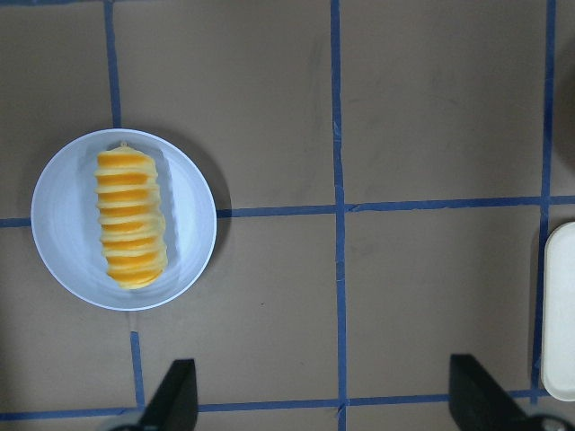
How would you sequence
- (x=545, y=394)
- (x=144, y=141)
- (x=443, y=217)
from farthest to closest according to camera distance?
1. (x=545, y=394)
2. (x=443, y=217)
3. (x=144, y=141)

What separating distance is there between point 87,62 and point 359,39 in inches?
11.74

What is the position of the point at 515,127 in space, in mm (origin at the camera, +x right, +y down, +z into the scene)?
(256, -99, 473)

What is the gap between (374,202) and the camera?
1.580ft

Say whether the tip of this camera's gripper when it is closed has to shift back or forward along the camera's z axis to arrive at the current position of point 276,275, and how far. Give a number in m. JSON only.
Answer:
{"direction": "forward", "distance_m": 0.332}

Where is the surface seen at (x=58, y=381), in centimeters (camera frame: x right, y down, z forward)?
(-27.9, 20.1, 50.4)

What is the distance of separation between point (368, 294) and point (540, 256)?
208 mm

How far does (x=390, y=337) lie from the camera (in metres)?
0.504

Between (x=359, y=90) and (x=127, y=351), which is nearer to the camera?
(x=359, y=90)

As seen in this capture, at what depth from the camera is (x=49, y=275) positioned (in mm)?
489

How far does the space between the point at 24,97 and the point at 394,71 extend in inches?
16.13

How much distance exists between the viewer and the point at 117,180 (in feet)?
1.401

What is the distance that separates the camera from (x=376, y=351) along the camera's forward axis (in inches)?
19.93

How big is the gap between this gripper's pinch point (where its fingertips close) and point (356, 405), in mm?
403

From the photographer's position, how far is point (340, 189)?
47.9 cm

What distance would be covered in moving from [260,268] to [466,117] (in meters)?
0.291

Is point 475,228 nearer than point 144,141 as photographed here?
No

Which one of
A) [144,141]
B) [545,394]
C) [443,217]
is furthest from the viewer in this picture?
[545,394]

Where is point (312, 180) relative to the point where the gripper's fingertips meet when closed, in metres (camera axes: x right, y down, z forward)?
(0.014, -0.098, 0.317)

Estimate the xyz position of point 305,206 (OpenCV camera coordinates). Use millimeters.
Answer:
(18, -11, 481)

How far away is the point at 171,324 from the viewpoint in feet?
1.638

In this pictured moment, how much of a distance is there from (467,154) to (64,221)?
46.5 centimetres

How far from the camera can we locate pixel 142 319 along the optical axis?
19.61 inches

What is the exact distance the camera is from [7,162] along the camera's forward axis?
0.470 m

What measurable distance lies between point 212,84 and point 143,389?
1.216ft

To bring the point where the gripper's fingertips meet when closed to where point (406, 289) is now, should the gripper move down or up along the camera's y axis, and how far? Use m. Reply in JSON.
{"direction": "down", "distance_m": 0.030}
